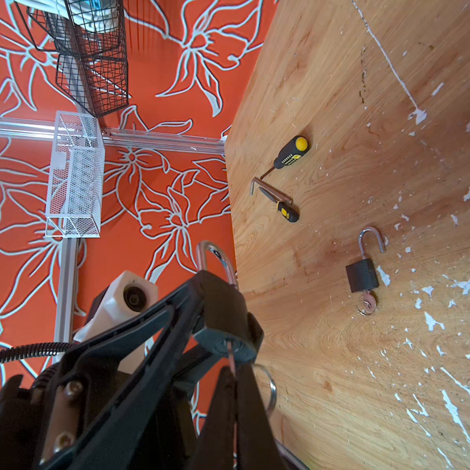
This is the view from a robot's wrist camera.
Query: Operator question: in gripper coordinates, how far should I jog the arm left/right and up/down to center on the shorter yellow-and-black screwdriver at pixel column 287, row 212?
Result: The in-plane displacement from the gripper axis to the shorter yellow-and-black screwdriver at pixel column 287, row 212 amounts to 8.5 centimetres right and 8.2 centimetres down.
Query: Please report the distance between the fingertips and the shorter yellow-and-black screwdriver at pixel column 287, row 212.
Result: The shorter yellow-and-black screwdriver at pixel column 287, row 212 is located 34.7 centimetres from the end effector's fingertips.
